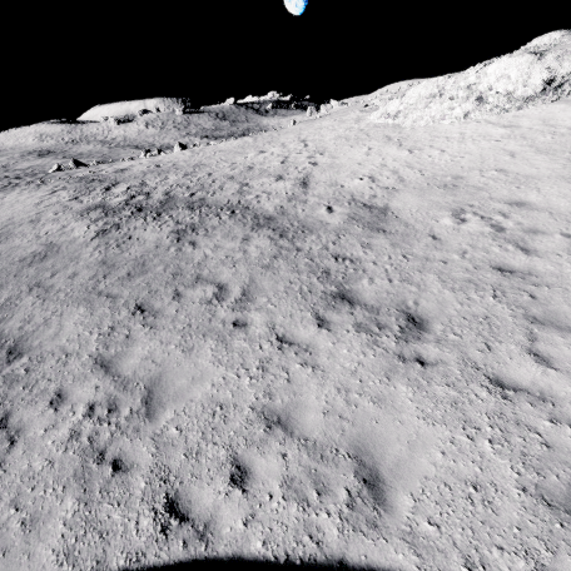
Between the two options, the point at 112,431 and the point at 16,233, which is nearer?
the point at 112,431

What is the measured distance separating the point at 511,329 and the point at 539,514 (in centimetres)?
399

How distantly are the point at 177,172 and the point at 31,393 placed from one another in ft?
77.9

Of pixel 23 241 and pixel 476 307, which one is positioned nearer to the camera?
pixel 476 307

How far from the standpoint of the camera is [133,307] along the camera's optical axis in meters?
10.3

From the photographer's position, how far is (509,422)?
6.63 m

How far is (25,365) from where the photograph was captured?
329 inches

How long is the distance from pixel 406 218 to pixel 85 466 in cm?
1191

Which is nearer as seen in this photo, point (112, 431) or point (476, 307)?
point (112, 431)

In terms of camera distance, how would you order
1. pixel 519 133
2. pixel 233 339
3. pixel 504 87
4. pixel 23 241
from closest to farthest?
pixel 233 339 < pixel 23 241 < pixel 519 133 < pixel 504 87

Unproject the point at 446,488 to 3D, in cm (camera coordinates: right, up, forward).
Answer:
(224, -286, 573)

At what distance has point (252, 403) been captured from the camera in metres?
7.25

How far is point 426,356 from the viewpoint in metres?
8.11

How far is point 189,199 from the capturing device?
64.4 feet

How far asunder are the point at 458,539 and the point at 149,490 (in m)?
4.31

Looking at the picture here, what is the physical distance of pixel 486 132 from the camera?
805 inches

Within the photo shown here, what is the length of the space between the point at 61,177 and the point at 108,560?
141ft

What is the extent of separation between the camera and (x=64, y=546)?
5070mm

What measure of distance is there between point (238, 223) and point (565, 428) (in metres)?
11.8

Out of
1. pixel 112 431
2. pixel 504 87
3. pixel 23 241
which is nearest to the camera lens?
pixel 112 431

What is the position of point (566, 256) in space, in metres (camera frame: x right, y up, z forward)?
(6.81, 0.69, 10.61)

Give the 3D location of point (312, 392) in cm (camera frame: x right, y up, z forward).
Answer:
(48, -200, 742)

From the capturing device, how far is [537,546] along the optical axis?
5.04 m
